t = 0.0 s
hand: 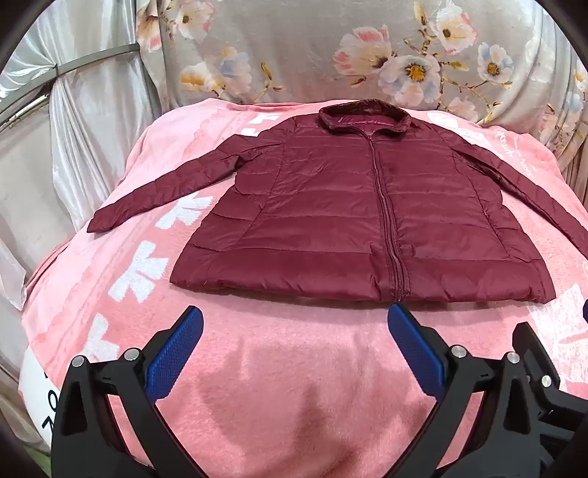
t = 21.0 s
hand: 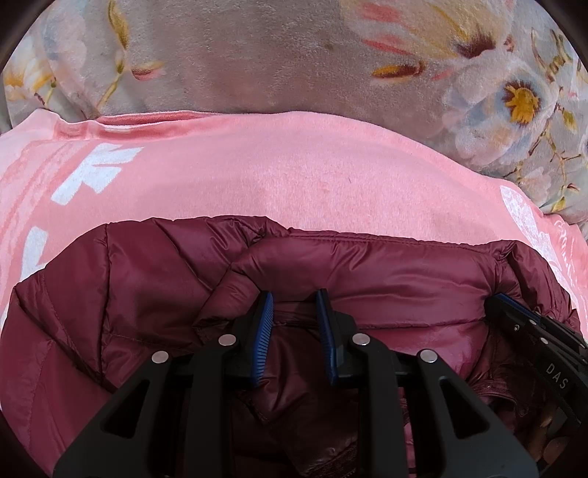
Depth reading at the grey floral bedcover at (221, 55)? 151 millimetres
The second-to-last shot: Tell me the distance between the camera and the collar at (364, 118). 514 millimetres
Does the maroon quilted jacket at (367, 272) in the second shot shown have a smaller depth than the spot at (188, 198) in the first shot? yes
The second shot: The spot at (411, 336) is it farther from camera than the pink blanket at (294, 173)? no
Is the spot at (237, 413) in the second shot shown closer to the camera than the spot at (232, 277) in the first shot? yes
